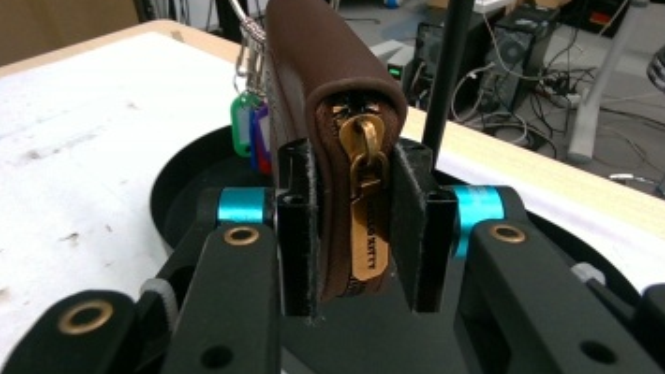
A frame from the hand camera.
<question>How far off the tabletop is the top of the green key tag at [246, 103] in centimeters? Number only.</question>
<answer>7.0</answer>
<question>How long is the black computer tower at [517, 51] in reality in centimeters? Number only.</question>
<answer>39.6</answer>
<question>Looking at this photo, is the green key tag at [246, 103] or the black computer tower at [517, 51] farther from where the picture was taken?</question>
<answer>black computer tower</answer>
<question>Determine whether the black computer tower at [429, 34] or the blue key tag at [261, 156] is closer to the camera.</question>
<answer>blue key tag</answer>
